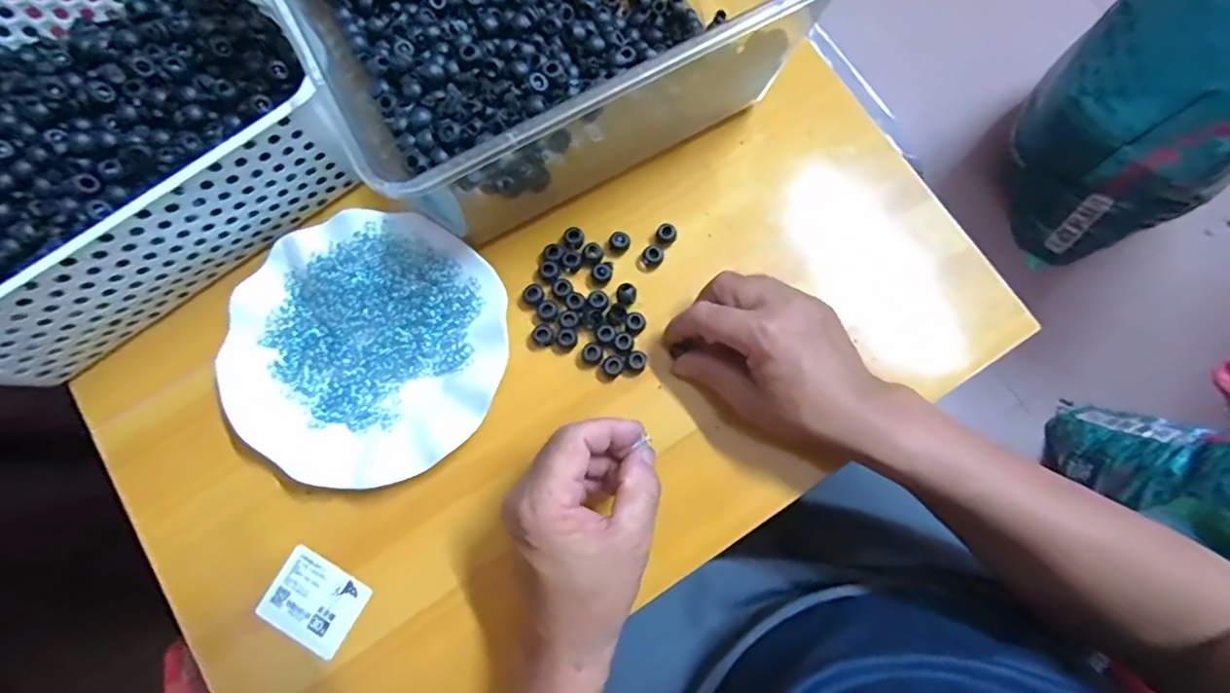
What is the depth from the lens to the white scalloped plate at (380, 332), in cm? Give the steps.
Edge pixels: (215, 356), (509, 356)
True size across the view ≈ 20.3 cm
Size in pixels = 509 - 215 = 294 px
Focal length ≈ 570 px
Distance = focal length · true size / size in pixels = 570 · 20.3 / 294 = 39.4 cm
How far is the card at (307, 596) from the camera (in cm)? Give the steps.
Edge pixels: (275, 577), (352, 627)
True size across the view ≈ 6.0 cm
Size in pixels = √((352 - 275)² + (627 - 577)²) = 92 px
Distance = focal length · true size / size in pixels = 570 · 6.0 / 92 = 37.2 cm
